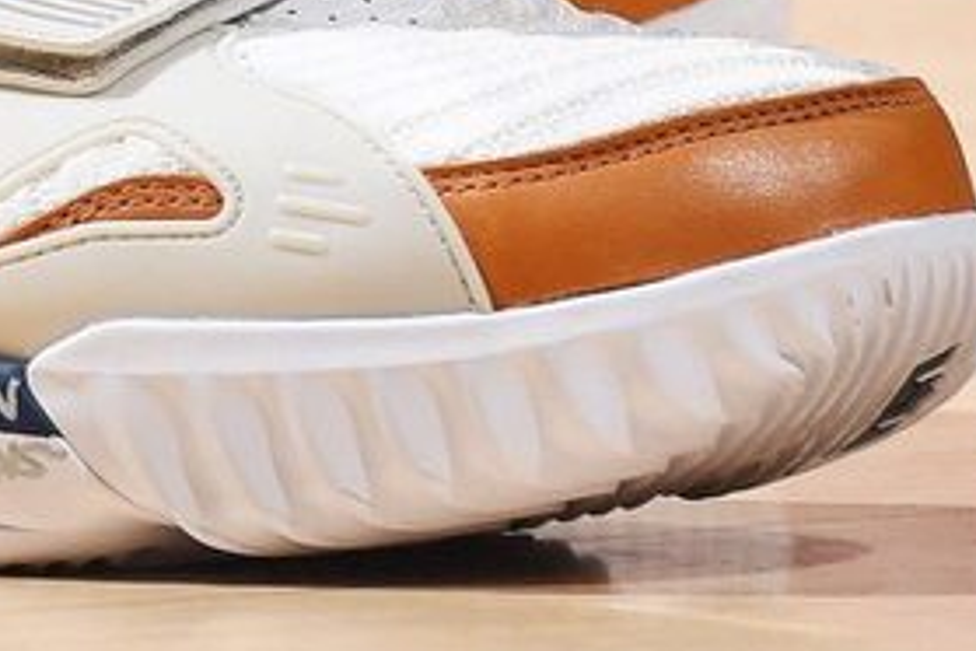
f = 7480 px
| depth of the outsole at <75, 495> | 104.3 centimetres |
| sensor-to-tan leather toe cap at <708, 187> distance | 102.3 centimetres |
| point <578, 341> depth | 101.8 centimetres |
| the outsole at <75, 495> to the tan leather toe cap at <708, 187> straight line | 9.8 centimetres |
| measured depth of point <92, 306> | 104.5 centimetres |
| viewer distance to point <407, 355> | 102.4 centimetres |
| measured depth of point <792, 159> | 102.6 centimetres |
